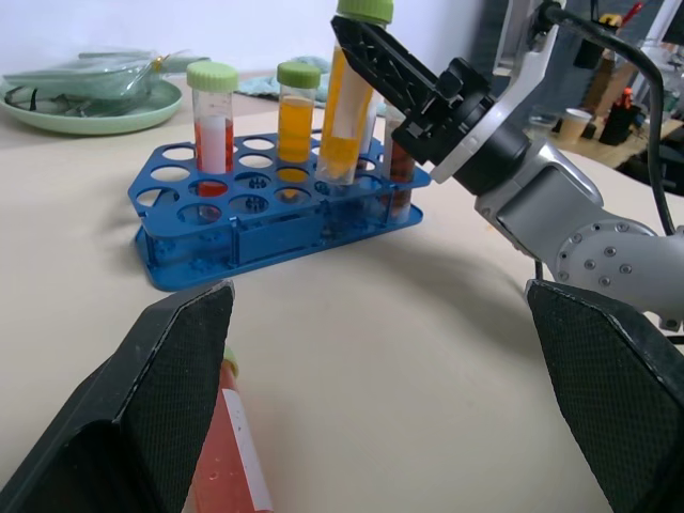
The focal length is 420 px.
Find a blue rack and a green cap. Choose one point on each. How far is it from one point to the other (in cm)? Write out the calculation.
Blue rack: at (267, 219), depth: about 29.4 cm
Green cap: at (210, 77), depth: about 27.7 cm
Offset in the image plane: about 10.0 cm
Depth offset = 29.4 - 27.7 = 1.7 cm
Distance = sqrt(offset in the image plane^2 + depth offset^2) = sqrt(10.0^2 + 1.7^2) = 10.1 cm
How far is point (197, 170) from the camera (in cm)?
32.3
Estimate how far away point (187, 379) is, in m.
0.075
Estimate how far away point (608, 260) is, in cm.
22.0
